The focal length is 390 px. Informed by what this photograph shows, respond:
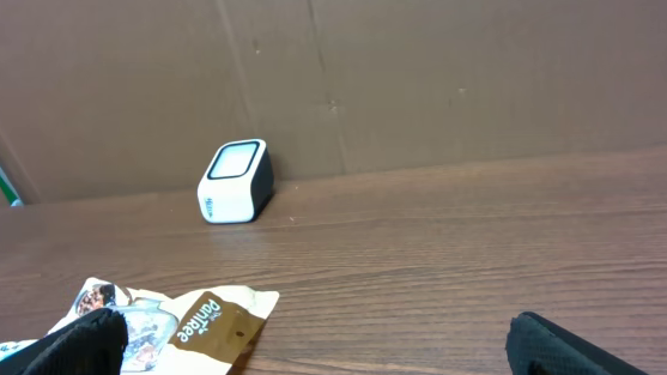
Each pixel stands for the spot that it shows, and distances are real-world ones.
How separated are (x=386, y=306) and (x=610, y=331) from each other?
17.2 cm

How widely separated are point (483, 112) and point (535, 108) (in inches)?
2.71

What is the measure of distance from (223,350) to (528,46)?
51.1cm

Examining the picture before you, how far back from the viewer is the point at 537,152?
57.2cm

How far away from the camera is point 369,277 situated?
403mm

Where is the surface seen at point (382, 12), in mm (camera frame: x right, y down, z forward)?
(67, -241, 536)

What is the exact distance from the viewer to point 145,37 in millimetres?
644

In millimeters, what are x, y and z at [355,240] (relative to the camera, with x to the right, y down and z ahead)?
(26, 64, 472)

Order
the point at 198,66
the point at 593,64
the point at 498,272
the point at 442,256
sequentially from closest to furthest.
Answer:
1. the point at 498,272
2. the point at 442,256
3. the point at 593,64
4. the point at 198,66

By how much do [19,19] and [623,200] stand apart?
3.240ft

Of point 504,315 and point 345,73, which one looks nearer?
point 504,315

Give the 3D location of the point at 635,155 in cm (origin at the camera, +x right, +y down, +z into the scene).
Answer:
(39.8, -4.3, 51.7)

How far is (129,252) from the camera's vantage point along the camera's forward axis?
0.561 metres

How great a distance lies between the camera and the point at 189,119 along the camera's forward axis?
69.6 cm

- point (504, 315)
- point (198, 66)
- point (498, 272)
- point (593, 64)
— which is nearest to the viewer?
point (504, 315)

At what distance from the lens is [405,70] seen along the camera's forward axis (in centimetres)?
56.4

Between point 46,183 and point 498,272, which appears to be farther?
point 46,183

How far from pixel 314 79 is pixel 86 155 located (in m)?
0.545

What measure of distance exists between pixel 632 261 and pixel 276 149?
510 mm

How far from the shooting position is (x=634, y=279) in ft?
1.086

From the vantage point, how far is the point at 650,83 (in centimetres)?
50.0

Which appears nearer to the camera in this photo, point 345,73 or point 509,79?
point 509,79

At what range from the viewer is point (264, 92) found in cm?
63.4
